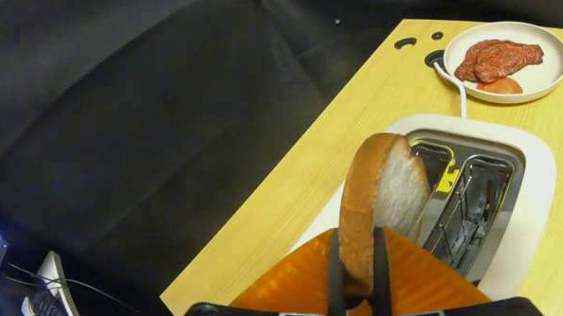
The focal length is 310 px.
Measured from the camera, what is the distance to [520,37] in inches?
15.09

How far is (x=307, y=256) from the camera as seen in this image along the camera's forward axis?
0.398ft

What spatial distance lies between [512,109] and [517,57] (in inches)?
4.50

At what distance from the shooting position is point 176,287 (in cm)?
43.8

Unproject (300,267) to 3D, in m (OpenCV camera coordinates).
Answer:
(0.005, 0.048, 0.114)

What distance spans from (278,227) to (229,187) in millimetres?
468

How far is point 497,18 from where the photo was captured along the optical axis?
463 millimetres

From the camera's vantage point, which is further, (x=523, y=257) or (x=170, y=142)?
(x=170, y=142)

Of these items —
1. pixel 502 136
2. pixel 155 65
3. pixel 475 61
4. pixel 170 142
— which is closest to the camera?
pixel 502 136

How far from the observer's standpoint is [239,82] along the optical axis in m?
0.785

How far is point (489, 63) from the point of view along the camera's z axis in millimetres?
374

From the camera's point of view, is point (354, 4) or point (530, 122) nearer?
point (530, 122)

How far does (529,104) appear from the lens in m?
0.326

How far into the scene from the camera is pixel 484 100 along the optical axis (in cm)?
37.6

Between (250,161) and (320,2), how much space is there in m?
0.536

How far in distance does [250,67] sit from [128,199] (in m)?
0.505

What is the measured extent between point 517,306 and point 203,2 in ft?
2.613

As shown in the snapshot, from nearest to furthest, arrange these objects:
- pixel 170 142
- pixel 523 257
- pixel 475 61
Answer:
pixel 523 257 < pixel 475 61 < pixel 170 142

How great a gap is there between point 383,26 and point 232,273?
0.713 m

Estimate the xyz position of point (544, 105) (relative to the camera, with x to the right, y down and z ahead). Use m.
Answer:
(0.355, -0.069, 0.308)

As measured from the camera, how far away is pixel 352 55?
0.811 metres

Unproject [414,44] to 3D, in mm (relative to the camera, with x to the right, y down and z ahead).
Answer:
(271, -268, 561)

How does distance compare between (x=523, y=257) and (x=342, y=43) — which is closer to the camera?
(x=523, y=257)
